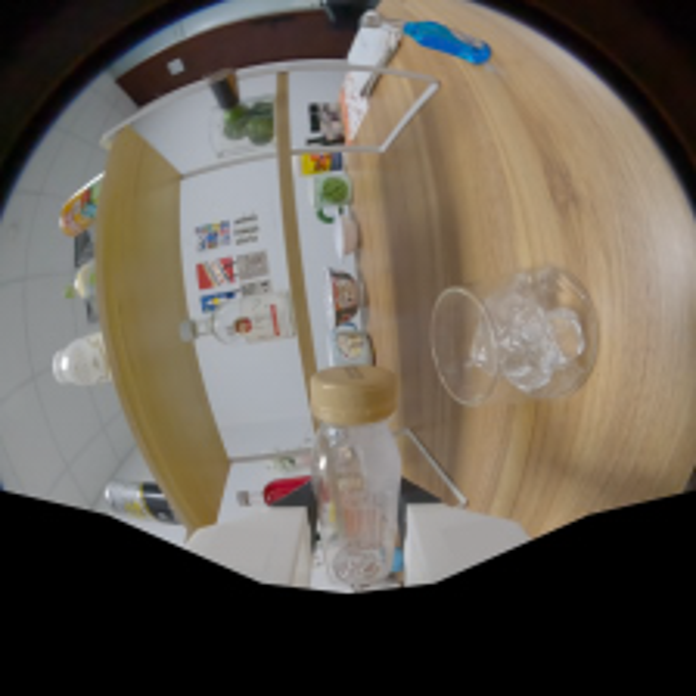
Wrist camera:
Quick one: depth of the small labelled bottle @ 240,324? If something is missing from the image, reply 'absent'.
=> 19.2 cm
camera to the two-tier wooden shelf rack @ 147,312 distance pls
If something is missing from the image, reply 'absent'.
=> 22.5 cm
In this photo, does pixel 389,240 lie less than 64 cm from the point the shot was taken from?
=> yep
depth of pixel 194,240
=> 171.2 cm
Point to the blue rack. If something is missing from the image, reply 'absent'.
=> absent
